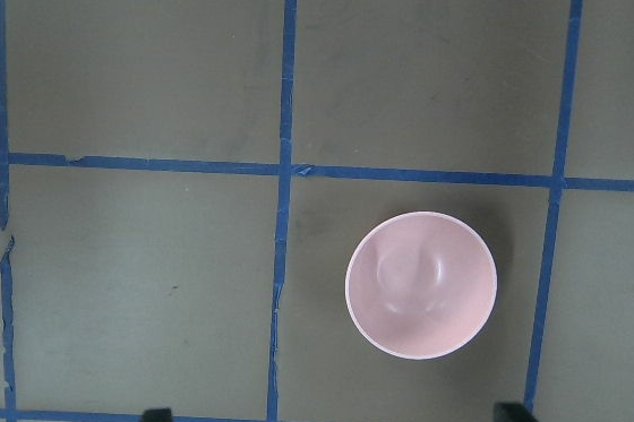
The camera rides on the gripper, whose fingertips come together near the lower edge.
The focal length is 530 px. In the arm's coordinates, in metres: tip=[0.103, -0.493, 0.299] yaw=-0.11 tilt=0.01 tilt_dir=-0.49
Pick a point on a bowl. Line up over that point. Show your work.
Bowl: pixel (420, 289)
Spot straight below the gripper: (305, 259)
Error right in the picture ≈ 0.101 m
Error up in the picture ≈ -0.028 m
Picture right, in the arm's axes = (cos(yaw), sin(yaw)) = (cos(-0.11), sin(-0.11)) = (0.994, -0.110)
Picture up, in the arm's axes = (-sin(yaw), cos(yaw)) = (0.110, 0.994)
Move = error right * picture right + error up * picture up = 0.101 * (0.994, -0.110) + (-0.028) * (0.110, 0.994) = (0.097, -0.039) m
Target = tip + move = (0.103, -0.493) + (0.097, -0.039) = (0.200, -0.532) m
Length of the move = sqrt(0.097^2 + (-0.039)^2) = 0.105 m
Lined up already (within 0.02 m)? 0.105 >= 0.02, so no
